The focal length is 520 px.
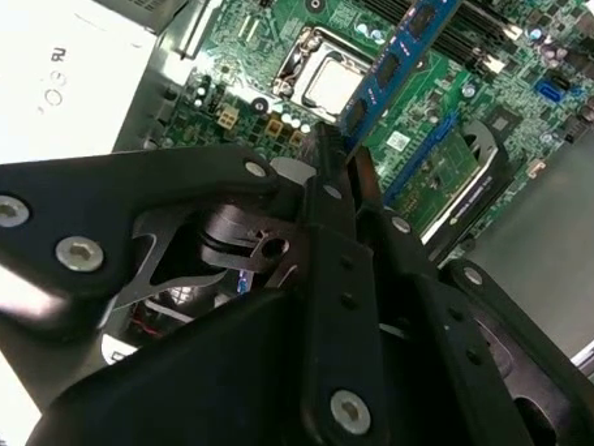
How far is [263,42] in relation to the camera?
0.316 m

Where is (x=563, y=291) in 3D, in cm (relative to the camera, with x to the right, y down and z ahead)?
(16.0, 4.1, 31.0)

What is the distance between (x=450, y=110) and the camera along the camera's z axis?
338mm

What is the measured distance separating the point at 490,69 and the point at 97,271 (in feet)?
0.957

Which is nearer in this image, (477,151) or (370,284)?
(370,284)

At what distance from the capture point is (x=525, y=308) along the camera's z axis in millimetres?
332

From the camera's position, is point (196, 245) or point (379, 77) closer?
point (196, 245)

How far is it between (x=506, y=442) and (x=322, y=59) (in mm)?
279

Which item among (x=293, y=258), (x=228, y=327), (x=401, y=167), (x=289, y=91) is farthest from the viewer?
(x=401, y=167)

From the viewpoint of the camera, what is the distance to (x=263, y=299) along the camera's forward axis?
0.285 feet

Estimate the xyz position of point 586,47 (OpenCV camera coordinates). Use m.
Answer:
(0.179, -0.108, 0.311)

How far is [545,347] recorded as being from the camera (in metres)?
0.107

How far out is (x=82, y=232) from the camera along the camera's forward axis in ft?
0.245

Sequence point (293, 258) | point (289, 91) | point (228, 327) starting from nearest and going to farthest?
point (228, 327)
point (293, 258)
point (289, 91)

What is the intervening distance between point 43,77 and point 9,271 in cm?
14.6

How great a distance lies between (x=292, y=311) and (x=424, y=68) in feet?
0.902

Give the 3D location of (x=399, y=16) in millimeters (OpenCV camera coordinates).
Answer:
(61, -123, 301)

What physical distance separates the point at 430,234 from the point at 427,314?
0.223 m

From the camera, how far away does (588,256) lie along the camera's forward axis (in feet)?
0.994

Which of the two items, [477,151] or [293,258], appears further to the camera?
[477,151]

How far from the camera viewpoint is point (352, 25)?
1.014 ft

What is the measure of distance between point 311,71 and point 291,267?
0.799 ft

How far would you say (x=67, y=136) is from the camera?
200 mm
